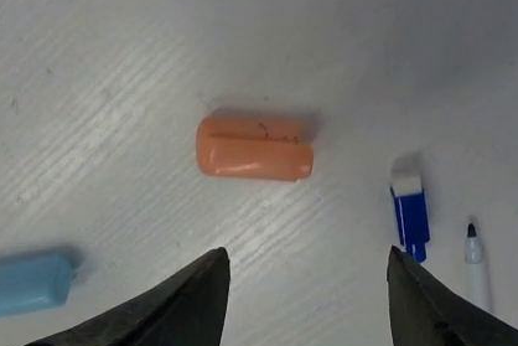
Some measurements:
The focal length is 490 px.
How far off is the orange cap from the hand's fingertips? Measure in centimetres. Digits only.
5.9
In image terms, is the white pen @ (475, 247) left of the end effector?
no
Is the gripper going to be short of the white pen @ (475, 247) even after moving 2 cm in the direction it points?
yes
